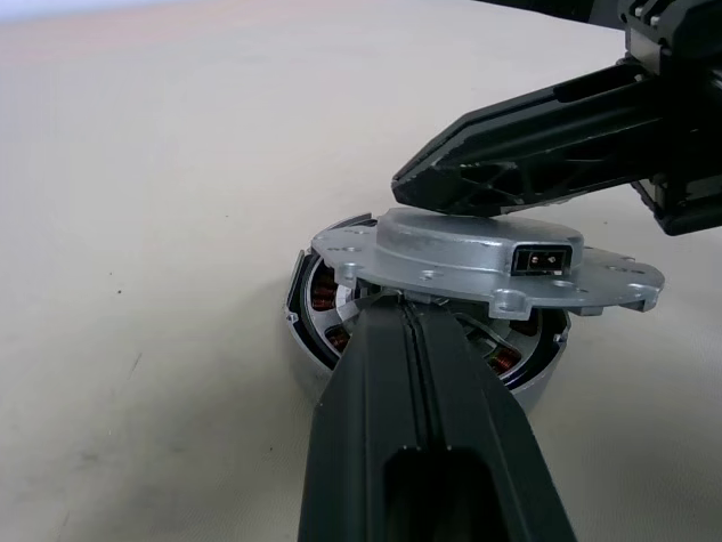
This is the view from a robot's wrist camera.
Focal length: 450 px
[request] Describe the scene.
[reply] Two black gripper fingers are holding a silver metal plate with a raised round centre and a small black connector. Beneath it, an open round part with copper coils sits on a plain, pale surface that has a few dark specks and marks.
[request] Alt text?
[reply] A black gripper holds a silver metal cover above an open round part with copper windings.
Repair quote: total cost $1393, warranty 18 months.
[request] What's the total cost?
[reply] The total cost is $1393.
[request] Depth reading at the lid at (475, 253)? Use m.
[reply] 0.110
[request] camera to the motor housing at (329, 339) distance pls
Use m.
[reply] 0.134
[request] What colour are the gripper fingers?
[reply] Black
